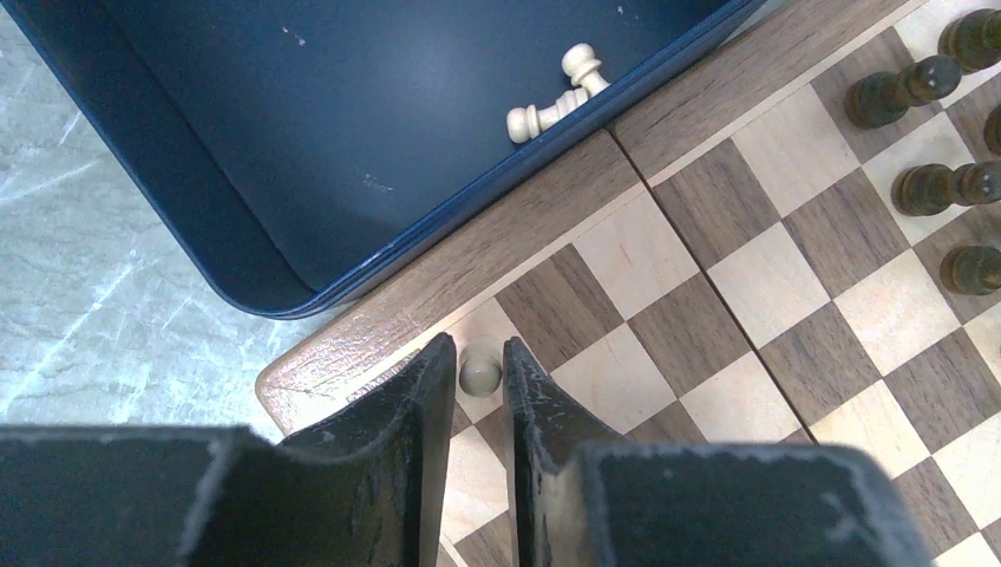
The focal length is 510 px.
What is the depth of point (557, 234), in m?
0.160
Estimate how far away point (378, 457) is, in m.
0.065
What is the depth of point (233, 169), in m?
0.183
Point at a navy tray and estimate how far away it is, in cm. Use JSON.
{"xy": [296, 117], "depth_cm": 18.2}
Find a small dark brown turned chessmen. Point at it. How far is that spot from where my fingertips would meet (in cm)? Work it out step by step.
Where the fingertips would meet: at (478, 347), depth ≈ 14.9 cm
Small dark brown turned chessmen: at (933, 188), depth ≈ 14.6 cm
Forward = object depth − fingertip depth = 14.6 − 14.9 = -0.3 cm
Right of the fingertips ≈ 13.2 cm
Down from the fingertips ≈ -4.6 cm
Straight-line distance = √(forward² + right² + down²) = √((-0.3)² + 13.2² + (-4.6)²) = 14.0 cm
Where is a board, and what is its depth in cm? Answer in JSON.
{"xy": [734, 312], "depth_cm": 16.1}
